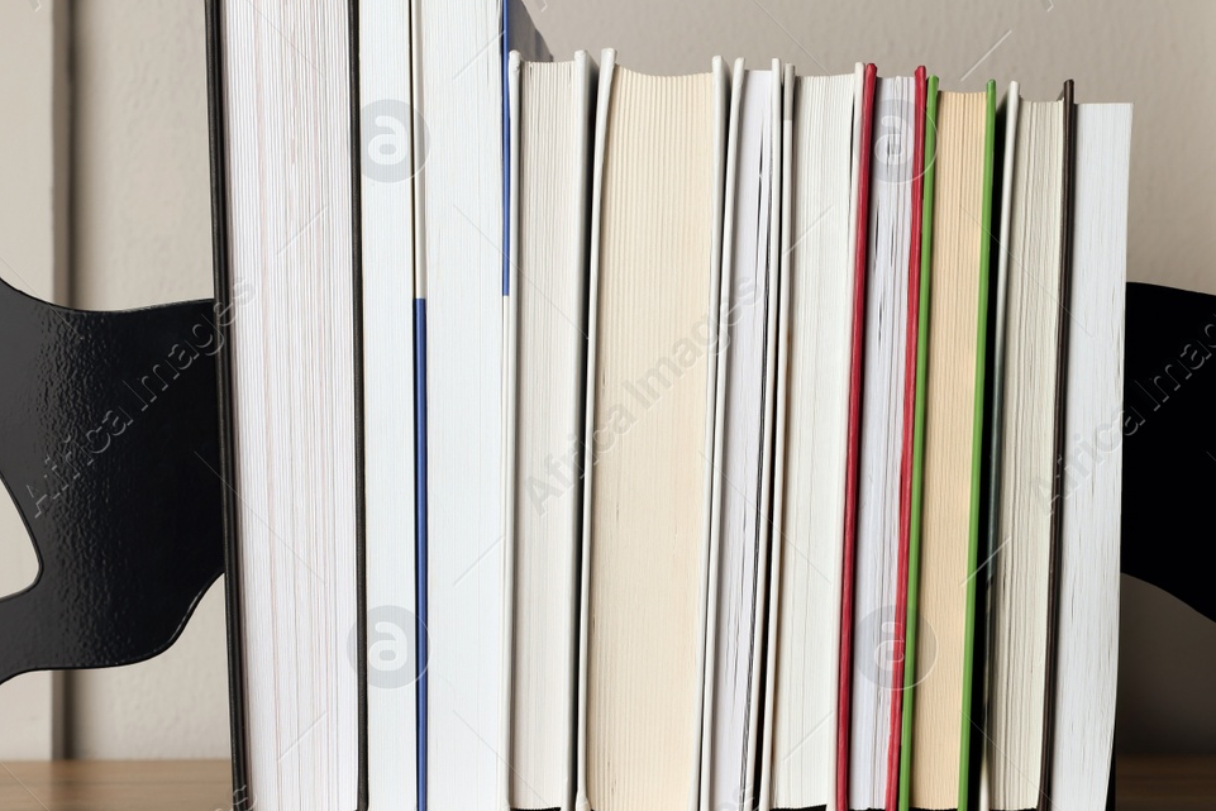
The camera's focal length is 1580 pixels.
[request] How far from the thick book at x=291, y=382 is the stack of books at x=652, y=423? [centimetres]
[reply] Around 10.0 centimetres
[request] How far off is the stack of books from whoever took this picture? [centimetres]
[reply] Around 43.2 centimetres
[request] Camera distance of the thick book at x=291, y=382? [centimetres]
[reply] Around 43.5 centimetres
